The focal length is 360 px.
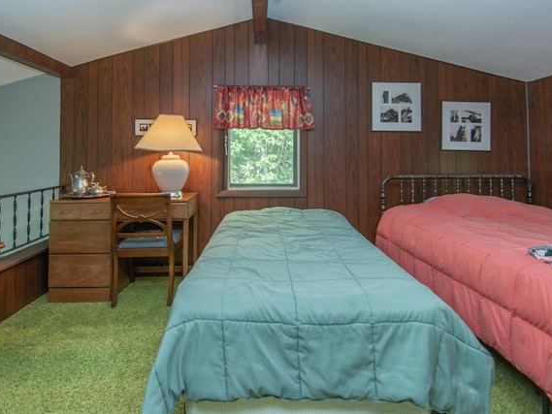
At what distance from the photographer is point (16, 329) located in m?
2.23

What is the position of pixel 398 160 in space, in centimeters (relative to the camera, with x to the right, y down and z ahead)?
(118, -45, 349)

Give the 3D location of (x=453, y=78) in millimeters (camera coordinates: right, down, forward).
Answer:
(1712, -1245, 3491)

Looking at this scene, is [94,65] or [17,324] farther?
[94,65]

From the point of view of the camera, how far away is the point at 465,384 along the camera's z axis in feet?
3.79

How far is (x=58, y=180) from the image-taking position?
3.32 meters

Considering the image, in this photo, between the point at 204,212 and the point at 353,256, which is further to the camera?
the point at 204,212

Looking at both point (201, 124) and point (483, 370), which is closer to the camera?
point (483, 370)

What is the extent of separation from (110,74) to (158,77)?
45cm

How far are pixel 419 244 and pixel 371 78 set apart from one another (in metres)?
1.83

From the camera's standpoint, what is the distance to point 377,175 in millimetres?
3489

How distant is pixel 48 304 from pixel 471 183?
152 inches

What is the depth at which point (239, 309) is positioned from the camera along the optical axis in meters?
1.17

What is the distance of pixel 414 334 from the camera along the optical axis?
1.13 m

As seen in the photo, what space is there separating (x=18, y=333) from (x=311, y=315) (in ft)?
6.68

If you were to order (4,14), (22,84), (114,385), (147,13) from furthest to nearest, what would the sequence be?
(22,84), (147,13), (4,14), (114,385)

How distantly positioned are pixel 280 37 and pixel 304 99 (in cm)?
64

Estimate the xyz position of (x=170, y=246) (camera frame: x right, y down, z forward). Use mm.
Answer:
(-785, 295, 2629)

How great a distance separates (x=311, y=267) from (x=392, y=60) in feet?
8.98

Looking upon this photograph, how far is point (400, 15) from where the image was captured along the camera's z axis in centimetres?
280

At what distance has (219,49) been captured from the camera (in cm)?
337

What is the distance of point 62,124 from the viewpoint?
329 cm

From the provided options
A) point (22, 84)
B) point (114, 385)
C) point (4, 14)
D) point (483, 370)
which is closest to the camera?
point (483, 370)
